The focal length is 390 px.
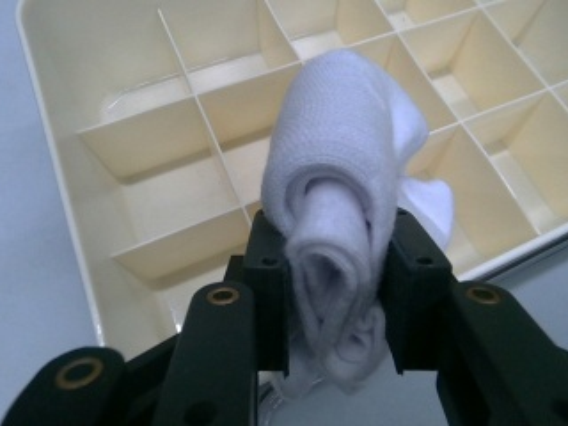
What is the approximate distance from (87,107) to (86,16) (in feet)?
0.155

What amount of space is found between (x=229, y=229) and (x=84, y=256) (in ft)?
0.219

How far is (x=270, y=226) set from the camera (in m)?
0.095

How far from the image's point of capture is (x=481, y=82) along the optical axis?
235 mm

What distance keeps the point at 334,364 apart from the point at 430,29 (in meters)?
0.201

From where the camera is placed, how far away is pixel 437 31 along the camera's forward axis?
219 millimetres

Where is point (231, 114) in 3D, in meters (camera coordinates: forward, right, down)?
(0.207, -0.028, -0.053)

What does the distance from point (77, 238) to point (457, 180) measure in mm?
179

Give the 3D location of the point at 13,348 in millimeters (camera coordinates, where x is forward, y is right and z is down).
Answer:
(187, -130, 66)

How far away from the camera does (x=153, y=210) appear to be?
21.2 cm

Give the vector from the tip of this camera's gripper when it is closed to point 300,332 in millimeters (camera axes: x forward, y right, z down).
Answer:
(-22, -8, 21)

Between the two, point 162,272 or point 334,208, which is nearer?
point 334,208

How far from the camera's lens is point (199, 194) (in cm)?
21.7

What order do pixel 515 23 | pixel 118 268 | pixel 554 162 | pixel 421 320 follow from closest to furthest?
1. pixel 421 320
2. pixel 118 268
3. pixel 554 162
4. pixel 515 23

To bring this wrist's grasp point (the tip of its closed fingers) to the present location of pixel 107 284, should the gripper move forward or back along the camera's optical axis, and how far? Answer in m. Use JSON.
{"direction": "forward", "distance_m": 0.023}

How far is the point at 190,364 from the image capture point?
55 millimetres

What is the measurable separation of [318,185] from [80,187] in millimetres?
110

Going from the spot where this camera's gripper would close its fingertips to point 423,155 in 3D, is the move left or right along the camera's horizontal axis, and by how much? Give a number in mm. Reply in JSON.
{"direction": "right", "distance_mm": 61}

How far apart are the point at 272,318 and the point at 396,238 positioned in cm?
3.2

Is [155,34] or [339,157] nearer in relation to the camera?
[339,157]

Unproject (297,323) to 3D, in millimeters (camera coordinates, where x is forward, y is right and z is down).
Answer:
(90, 3, 26)

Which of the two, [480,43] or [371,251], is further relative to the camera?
[480,43]

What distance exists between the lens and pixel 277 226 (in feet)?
0.302

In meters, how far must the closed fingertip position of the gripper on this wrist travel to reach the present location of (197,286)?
0.106

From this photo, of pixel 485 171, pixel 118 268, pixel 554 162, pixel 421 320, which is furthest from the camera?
pixel 554 162

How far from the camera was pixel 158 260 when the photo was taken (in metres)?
0.176

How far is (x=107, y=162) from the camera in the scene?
0.656ft
